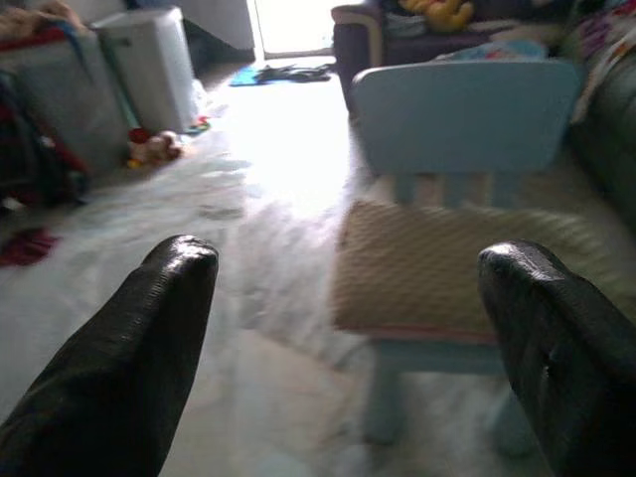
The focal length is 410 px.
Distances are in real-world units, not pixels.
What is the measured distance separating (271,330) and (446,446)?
19.81 inches

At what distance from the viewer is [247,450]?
861 mm

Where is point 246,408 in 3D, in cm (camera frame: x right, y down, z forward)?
(-17.5, 38.9, 93.0)

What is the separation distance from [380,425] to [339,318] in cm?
34.0

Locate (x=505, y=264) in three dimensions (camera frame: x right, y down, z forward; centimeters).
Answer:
(4.0, 0.6, 9.0)

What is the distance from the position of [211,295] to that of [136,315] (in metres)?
0.034

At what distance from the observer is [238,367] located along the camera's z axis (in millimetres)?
1015

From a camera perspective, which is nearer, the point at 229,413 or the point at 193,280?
the point at 193,280

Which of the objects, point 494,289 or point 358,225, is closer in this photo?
point 494,289

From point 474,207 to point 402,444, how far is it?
0.512m

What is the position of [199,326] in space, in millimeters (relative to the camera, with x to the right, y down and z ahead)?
(-28, 20, 91)

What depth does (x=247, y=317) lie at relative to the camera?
1.136 metres

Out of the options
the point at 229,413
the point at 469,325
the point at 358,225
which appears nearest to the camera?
the point at 469,325

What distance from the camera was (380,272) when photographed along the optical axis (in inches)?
25.31

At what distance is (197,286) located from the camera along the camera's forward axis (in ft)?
0.293

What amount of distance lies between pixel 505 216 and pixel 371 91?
32.8cm

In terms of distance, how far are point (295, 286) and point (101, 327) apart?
1.151 meters

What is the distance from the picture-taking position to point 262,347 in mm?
1054

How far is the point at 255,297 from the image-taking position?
1.189 m

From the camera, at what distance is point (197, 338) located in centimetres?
9.1

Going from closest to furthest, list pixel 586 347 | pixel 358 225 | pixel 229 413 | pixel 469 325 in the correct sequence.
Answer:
pixel 586 347 → pixel 469 325 → pixel 358 225 → pixel 229 413

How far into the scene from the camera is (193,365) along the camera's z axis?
89mm

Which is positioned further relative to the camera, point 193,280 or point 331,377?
point 331,377
